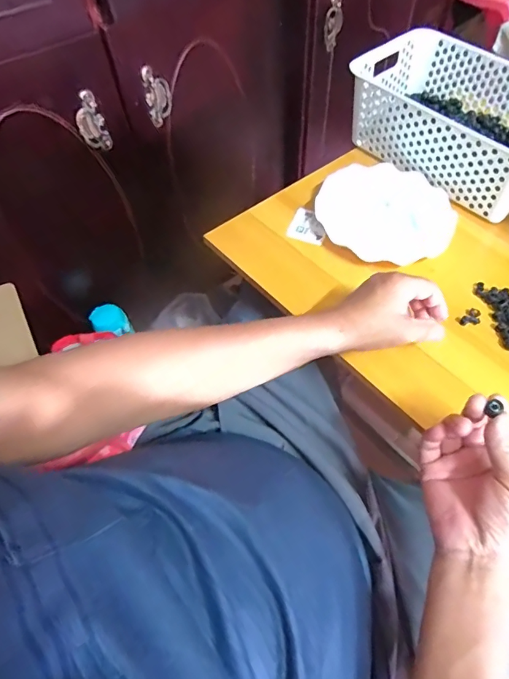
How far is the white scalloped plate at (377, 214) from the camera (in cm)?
60.5
